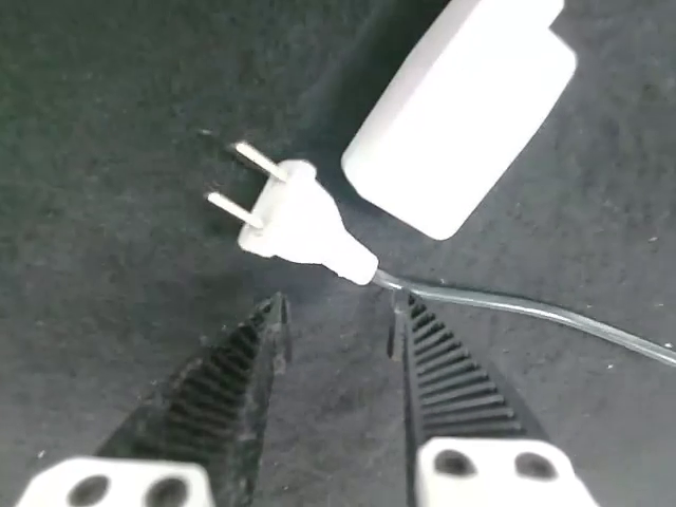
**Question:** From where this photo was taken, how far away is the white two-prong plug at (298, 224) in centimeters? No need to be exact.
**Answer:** 11 centimetres

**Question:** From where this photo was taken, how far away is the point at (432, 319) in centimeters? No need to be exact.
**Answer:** 12 centimetres

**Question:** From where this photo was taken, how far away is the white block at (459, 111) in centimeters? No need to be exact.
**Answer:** 11 centimetres

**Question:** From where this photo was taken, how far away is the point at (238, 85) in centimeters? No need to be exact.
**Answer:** 11 centimetres

